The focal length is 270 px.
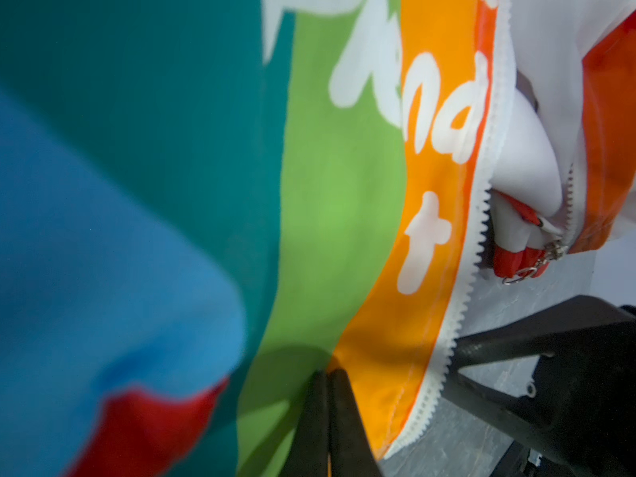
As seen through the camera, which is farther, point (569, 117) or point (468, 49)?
point (569, 117)

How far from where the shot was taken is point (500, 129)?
9.2 cm

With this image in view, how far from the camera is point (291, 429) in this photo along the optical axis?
0.279ft

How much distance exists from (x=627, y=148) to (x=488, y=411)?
0.141m

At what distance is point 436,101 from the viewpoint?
0.077 meters

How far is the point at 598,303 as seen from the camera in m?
0.104

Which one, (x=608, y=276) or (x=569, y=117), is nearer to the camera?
(x=569, y=117)

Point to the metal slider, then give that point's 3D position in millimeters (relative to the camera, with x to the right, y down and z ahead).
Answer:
[552,249], at (143, 6, 159)

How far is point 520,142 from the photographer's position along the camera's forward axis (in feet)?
0.358

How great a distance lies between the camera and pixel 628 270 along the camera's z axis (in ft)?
1.373

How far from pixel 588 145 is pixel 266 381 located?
0.612ft

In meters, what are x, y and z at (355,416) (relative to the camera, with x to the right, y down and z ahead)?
(0.010, 0.044, 0.071)

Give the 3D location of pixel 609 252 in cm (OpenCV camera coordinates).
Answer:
(48.0, 2.1, 42.8)

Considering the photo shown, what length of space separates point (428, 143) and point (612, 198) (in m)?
0.140

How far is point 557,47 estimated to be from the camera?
0.111 meters

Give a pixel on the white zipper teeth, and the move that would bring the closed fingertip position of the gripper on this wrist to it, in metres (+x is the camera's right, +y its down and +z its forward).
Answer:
(474, 231), offset (0.055, -0.052, 0.000)

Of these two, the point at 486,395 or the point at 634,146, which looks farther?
the point at 634,146

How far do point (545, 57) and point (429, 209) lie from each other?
0.092m

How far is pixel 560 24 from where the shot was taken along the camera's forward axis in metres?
0.109
